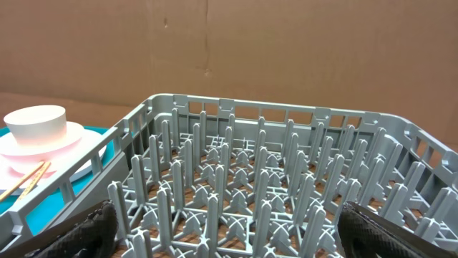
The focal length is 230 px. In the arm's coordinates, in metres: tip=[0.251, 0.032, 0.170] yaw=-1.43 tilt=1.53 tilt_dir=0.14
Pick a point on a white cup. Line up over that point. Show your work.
White cup: pixel (36, 122)
Going straight down, the gripper lands: below the picture
Offset right in the picture: about -0.282 m
Offset up in the picture: about 0.241 m
Picture right, in the arm's axes = (cos(yaw), sin(yaw)) = (cos(-1.43), sin(-1.43)) = (0.140, -0.990)
Picture up, in the arm's axes = (-sin(yaw), cos(yaw)) = (0.990, 0.140)
Move = offset right * picture right + offset up * picture up = -0.282 * (0.140, -0.990) + 0.241 * (0.990, 0.140) = (0.199, 0.313) m
Goal = tip + move = (0.251, 0.032) + (0.199, 0.313) = (0.450, 0.345) m
Length of the move = sqrt(0.199^2 + 0.313^2) = 0.371 m
Already lined up (within 0.02 m)? 0.371 >= 0.02, so no
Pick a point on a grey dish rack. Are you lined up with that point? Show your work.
Grey dish rack: pixel (272, 165)
Going straight down, the gripper lands: below the picture
Offset right in the picture: about 0.097 m
Offset up in the picture: about 0.298 m
Picture right, in the arm's axes = (cos(yaw), sin(yaw)) = (cos(-1.43), sin(-1.43)) = (0.140, -0.990)
Picture up, in the arm's axes = (-sin(yaw), cos(yaw)) = (0.990, 0.140)
Move = offset right * picture right + offset up * picture up = 0.097 * (0.140, -0.990) + 0.298 * (0.990, 0.140) = (0.309, -0.054) m
Goal = tip + move = (0.251, 0.032) + (0.309, -0.054) = (0.560, -0.022) m
Length of the move = sqrt(0.309^2 + (-0.054)^2) = 0.314 m
Lined up (within 0.02 m)? 0.314 >= 0.02, so no
